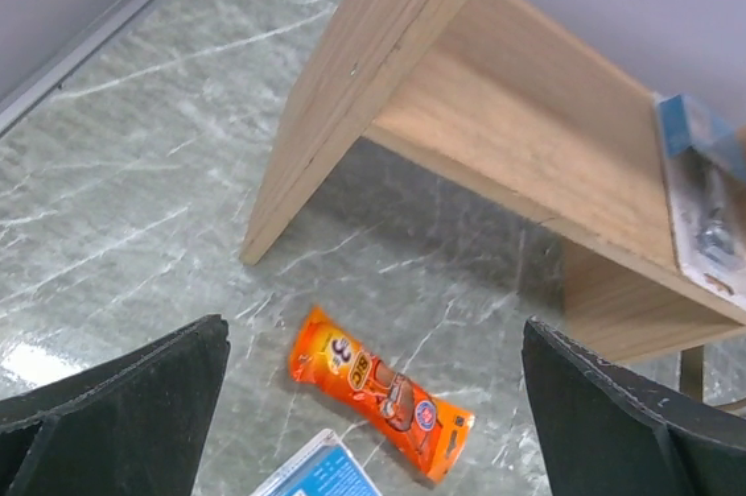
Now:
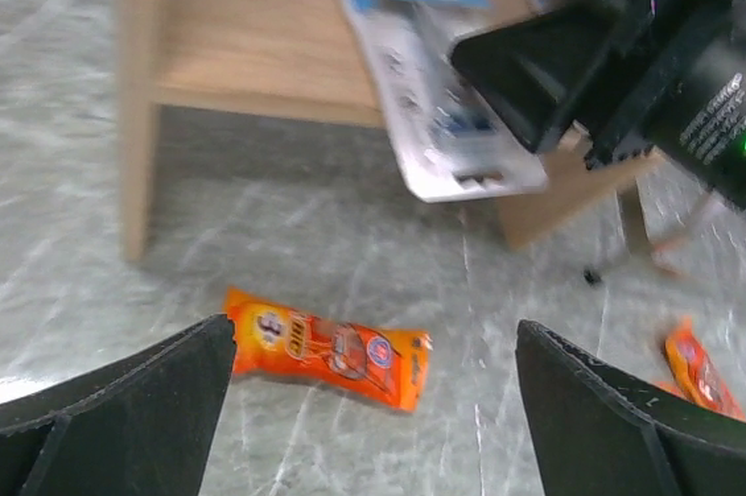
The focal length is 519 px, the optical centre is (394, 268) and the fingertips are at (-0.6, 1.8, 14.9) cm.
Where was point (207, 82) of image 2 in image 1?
[408, 132]
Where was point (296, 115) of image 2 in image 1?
[454, 178]
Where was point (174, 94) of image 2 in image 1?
[378, 132]
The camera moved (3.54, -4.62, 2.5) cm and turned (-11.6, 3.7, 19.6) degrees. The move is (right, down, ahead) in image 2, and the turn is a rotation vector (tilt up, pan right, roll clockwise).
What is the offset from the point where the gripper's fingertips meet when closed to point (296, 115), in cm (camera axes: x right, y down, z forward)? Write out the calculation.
Match in image 1: (454, 178)
Lens distortion: small
Corrected for the turn = (454, 178) rotated by (11.6, -3.7, -19.6) degrees = (369, 56)
Disparity in x = 369 - 296 = 73 px
Pixels from centre = 369 - 394 = -25 px
Depth = (focal length × move right - pixels from centre × move ahead) / disparity = (519 × 3.54 - (-25) × 2.5) / 73 = (1837.26 - (-62.5)) / 73 = 1899.76 / 73 = 26.0 cm
Right of the camera = (x - centre x) × depth / focal length = (296 - 394) × 26.0 / 519 = -4.9 cm
Down from the camera = (y - centre y) × depth / focal length = (115 - 268) × 26.0 / 519 = -7.7 cm
From the fingertips = (right, down, depth) - fingertips = (-4.9, -7.7, 26.0) - (-0.6, 1.8, 14.9) = (-4.3, -9.5, 11.1) cm
Between the fingers? no
